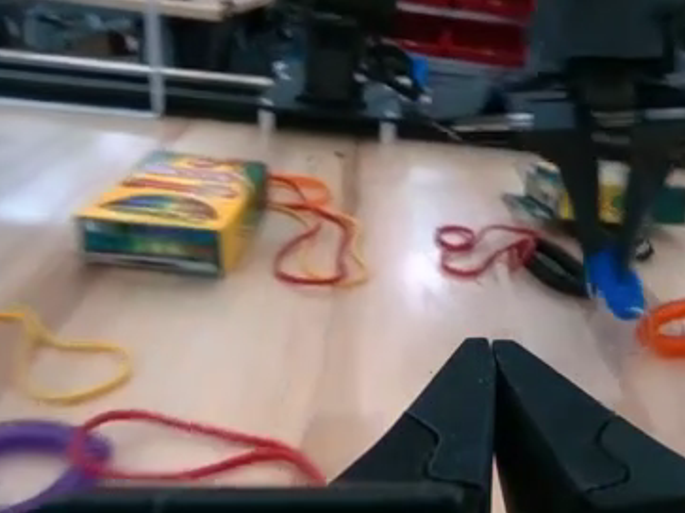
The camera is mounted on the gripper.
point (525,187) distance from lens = 44cm
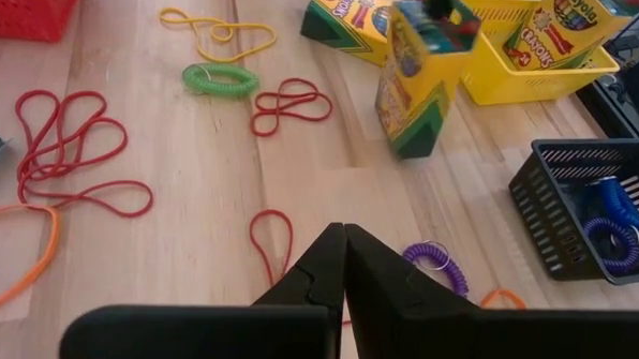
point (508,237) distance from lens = 29cm
